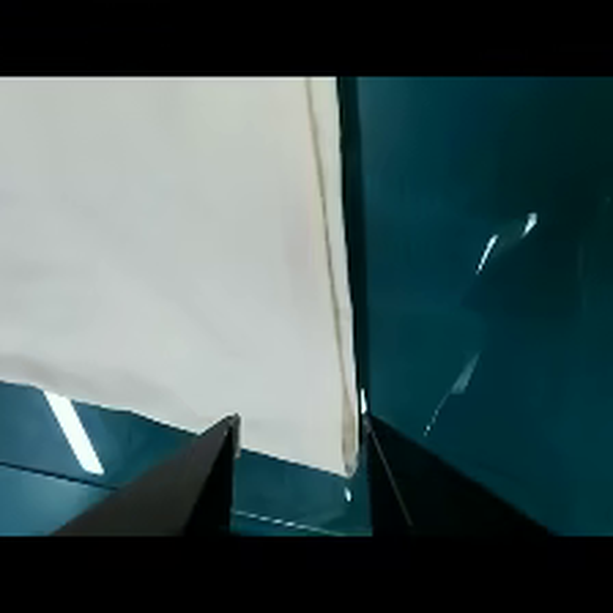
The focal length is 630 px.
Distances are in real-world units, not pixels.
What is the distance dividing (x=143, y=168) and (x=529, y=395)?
158mm

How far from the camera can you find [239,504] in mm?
321

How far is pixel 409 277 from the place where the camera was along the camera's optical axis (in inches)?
8.33

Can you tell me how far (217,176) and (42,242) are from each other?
0.288ft

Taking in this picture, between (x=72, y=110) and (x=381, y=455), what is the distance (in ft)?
0.520

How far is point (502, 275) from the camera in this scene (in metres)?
0.200

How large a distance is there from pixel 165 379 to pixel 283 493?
0.267 feet

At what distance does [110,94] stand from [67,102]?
0.018 m

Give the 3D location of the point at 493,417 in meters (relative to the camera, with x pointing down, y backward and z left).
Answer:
(0.029, -0.235, -0.085)

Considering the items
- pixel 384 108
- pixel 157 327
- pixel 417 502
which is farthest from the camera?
pixel 157 327

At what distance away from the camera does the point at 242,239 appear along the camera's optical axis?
224 mm

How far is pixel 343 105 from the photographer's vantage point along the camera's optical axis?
185 mm

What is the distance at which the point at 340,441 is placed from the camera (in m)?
0.269

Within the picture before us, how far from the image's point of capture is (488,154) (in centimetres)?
18.0

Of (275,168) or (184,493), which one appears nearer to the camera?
(184,493)

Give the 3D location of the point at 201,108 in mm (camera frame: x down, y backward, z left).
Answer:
(-74, -200, 21)

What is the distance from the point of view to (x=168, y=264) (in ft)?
0.791

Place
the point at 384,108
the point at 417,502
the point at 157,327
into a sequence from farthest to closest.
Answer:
the point at 157,327 → the point at 384,108 → the point at 417,502

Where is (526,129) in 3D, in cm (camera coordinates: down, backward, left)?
(-5.8, -17.3, -7.2)

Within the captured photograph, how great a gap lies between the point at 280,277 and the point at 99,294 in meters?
0.083

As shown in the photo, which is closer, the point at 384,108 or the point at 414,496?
the point at 414,496

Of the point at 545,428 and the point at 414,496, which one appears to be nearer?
the point at 414,496

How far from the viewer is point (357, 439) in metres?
0.265
